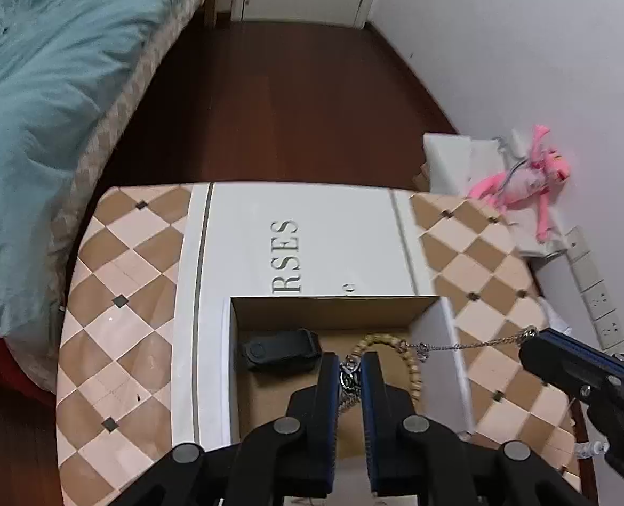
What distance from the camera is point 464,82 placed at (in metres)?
1.106

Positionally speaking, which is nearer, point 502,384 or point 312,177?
point 502,384

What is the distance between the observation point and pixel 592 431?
56.7 cm

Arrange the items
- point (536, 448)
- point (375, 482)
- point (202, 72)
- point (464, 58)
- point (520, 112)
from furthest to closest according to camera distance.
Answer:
point (202, 72) → point (464, 58) → point (520, 112) → point (536, 448) → point (375, 482)

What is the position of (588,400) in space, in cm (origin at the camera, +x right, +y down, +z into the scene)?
(10.9, 5.8, 8.6)

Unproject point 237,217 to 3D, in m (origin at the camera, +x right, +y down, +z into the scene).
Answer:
(-0.084, -0.041, 0.360)

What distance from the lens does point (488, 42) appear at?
2.978ft

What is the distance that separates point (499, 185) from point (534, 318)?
59.2cm

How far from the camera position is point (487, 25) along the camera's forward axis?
0.884 metres

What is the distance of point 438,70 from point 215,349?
4.985 feet

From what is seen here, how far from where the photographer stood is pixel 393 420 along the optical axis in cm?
7.8

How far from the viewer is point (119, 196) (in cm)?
35.4

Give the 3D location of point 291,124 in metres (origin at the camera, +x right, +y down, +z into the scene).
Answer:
(-0.086, -0.489, 1.184)

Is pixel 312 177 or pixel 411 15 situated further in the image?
pixel 411 15

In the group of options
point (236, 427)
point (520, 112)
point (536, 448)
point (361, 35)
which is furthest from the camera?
point (361, 35)

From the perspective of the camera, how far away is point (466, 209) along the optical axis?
1.403 ft

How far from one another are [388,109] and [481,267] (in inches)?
47.35

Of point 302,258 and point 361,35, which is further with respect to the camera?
point 361,35

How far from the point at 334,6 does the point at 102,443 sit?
2490mm

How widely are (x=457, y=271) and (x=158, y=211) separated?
0.361m

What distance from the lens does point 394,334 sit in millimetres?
308

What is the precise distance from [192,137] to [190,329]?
3.245 feet

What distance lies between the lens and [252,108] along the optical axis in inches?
47.86
